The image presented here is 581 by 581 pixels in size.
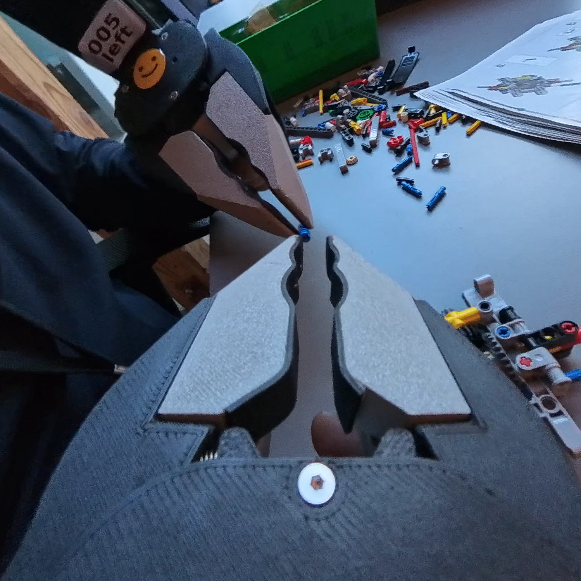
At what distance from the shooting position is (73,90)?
3.980 metres

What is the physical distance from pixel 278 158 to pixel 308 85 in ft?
1.431

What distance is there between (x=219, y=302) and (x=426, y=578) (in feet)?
0.247

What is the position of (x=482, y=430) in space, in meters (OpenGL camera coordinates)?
(0.038, -0.027, -0.061)

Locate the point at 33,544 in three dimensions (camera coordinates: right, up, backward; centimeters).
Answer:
(-3.8, -3.7, -5.3)

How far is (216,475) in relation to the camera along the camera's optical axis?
5.4 centimetres

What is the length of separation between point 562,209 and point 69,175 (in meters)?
0.471

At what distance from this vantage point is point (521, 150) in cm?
23.6

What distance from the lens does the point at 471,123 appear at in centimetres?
28.1

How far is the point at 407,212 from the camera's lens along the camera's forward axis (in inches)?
9.86

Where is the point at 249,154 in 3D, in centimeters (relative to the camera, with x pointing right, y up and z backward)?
(-2.1, 7.4, -16.4)

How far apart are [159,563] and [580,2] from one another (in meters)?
0.599

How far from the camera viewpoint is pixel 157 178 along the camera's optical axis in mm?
188

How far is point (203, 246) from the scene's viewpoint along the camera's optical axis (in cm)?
123.9

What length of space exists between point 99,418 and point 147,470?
0.055 feet

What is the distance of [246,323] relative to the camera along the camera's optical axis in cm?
8.9

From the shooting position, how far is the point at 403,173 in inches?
11.08
